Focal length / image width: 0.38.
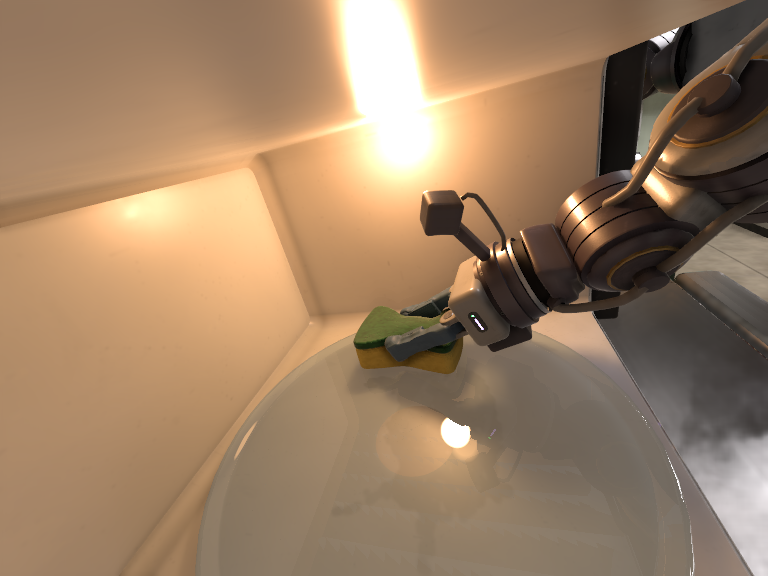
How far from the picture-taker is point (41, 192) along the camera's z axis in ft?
0.485

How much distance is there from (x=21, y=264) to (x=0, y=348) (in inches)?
1.66

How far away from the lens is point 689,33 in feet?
1.428

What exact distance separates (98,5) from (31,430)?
228 mm

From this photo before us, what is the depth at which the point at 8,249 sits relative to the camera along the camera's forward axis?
15.7 cm

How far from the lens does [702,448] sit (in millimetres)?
228

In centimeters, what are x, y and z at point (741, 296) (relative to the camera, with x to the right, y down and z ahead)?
(41.0, 1.0, 36.2)

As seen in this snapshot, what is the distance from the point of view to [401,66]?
7.2cm

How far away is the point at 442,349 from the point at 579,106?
0.741ft

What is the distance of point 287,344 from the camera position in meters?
0.364

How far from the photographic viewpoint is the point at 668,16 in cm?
10.4

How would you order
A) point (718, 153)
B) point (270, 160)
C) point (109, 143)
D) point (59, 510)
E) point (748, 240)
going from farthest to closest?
point (748, 240) > point (270, 160) > point (59, 510) > point (718, 153) > point (109, 143)

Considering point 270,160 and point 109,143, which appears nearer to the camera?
point 109,143

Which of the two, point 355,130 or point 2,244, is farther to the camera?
point 355,130

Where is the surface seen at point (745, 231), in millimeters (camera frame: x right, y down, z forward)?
(2397, -375, 2090)

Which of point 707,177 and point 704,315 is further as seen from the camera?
point 704,315

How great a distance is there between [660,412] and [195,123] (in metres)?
0.358

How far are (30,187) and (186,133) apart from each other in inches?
3.28

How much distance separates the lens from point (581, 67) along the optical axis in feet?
0.780

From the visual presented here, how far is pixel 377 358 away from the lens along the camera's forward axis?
0.967 feet

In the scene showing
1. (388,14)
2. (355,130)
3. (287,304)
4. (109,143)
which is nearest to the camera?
(388,14)

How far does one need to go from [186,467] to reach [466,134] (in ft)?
1.159

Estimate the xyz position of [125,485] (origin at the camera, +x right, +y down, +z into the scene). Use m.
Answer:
(-0.161, 0.123, 0.196)
